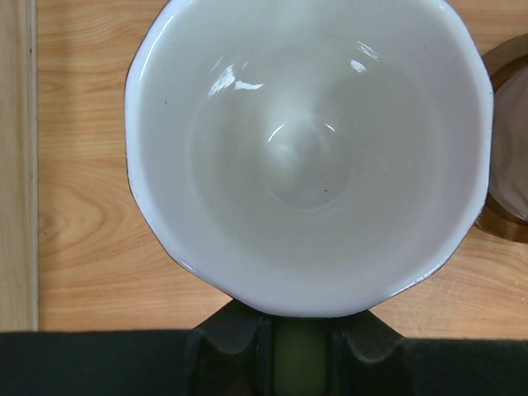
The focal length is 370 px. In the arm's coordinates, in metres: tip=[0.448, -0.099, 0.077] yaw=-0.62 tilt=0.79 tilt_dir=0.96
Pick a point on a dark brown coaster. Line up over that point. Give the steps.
Dark brown coaster: pixel (515, 55)
Going straight down, the gripper lands at: (301, 273)
Gap right in the image ~ 0.104 m
Gap up in the image ~ 0.105 m
Image right, in the arm's axes = (cos(yaw), sin(yaw)) = (cos(-0.62), sin(-0.62)) = (0.814, -0.581)
Image up, in the arm's axes = (-sin(yaw), cos(yaw)) = (0.581, 0.814)
Move = gap right * image right + gap up * image up = 0.104 * (0.814, -0.581) + 0.105 * (0.581, 0.814) = (0.146, 0.025) m
Target = tip + move = (0.448, -0.099) + (0.146, 0.025) = (0.594, -0.074) m
Distance to move = sqrt(0.146**2 + 0.025**2) = 0.148 m
Lined up before the move (within 0.02 m)? 0.148 >= 0.02, so no
